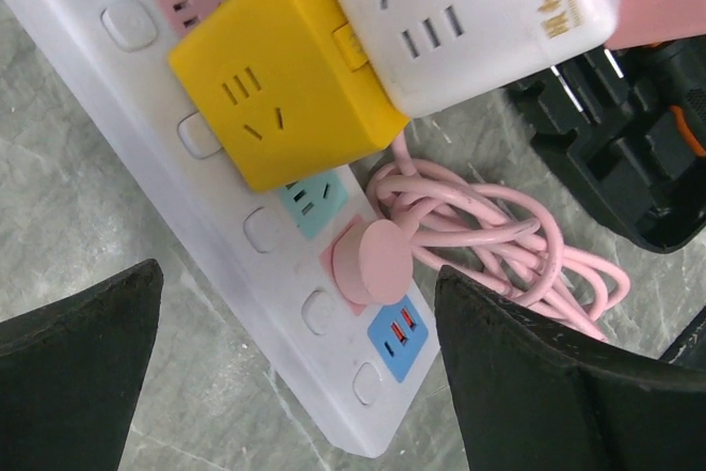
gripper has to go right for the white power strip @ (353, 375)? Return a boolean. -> True
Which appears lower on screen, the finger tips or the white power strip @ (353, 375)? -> The white power strip @ (353, 375)
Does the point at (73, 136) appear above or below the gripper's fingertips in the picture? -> Above
